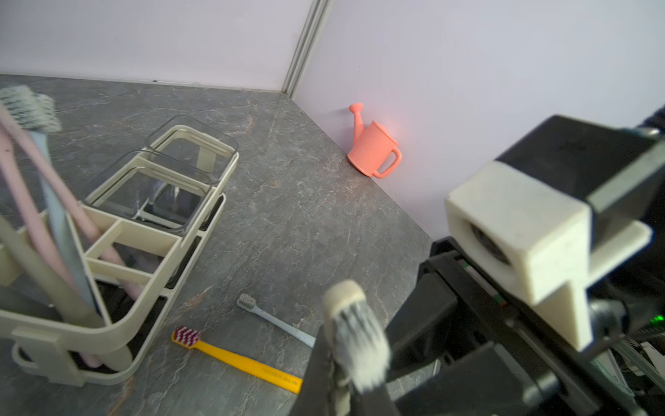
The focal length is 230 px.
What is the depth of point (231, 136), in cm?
48.2
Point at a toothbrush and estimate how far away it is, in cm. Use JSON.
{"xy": [246, 301], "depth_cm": 28.0}
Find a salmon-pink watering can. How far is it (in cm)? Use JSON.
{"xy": [375, 143], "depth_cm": 63.5}
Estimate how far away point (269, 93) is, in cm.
69.5
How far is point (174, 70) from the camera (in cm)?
51.2
